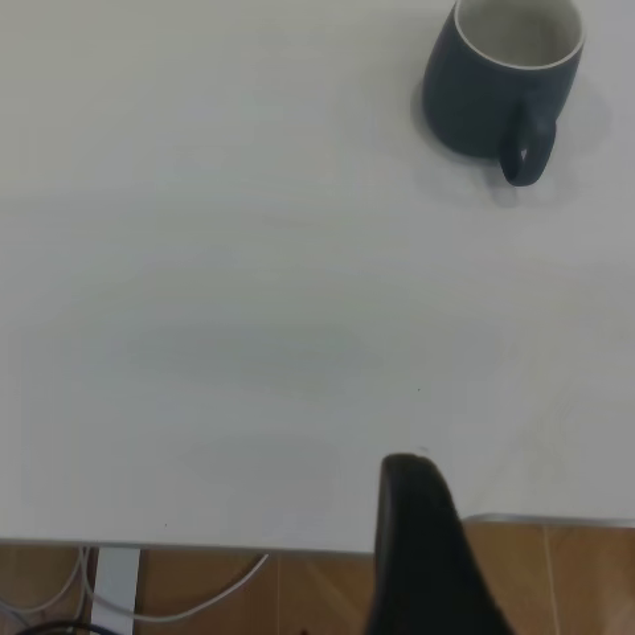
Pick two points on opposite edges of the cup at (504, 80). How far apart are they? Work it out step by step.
Real size ≈ 9.0 cm
Endpoints: (430, 57), (565, 100)
Apparent size = sqrt((565 - 430)^2 + (100 - 57)^2) = 142 px
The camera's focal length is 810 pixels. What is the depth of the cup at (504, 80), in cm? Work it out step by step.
Depth = focal length * real size / apparent size = 810 * 9.0 / 142 = 51.3 cm
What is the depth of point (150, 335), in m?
0.51
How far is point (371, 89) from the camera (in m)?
0.58
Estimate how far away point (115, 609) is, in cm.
134.6
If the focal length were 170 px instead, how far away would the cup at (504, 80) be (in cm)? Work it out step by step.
Depth = focal length * real size / apparent size = 170 * 9.0 / 142 = 10.8 cm
